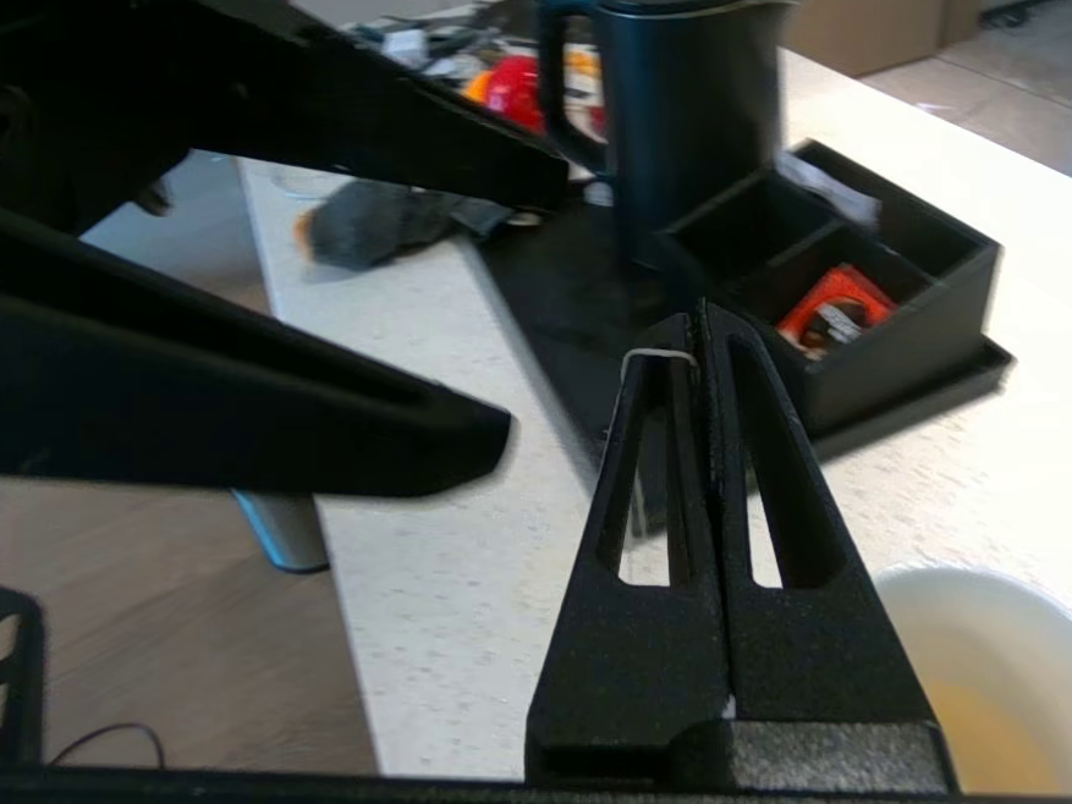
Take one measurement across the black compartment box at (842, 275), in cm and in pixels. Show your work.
Actual span ≈ 18.0 cm
Opposite edges: (748, 178), (947, 384)
Span in pixels = √((947 − 748)² + (384 − 178)²) = 286 px
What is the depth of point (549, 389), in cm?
50.0
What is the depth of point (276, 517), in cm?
138.5
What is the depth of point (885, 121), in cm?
71.0
